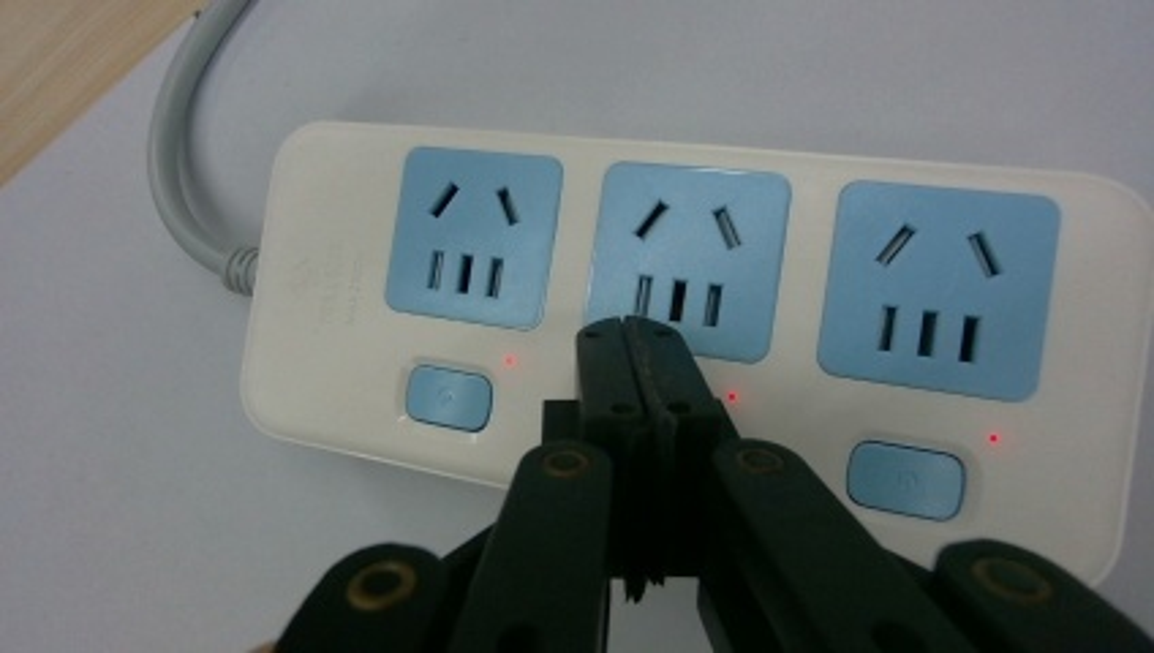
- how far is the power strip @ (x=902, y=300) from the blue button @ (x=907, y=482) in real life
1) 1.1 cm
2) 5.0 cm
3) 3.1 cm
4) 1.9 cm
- 3)
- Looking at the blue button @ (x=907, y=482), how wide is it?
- 1.1 cm.
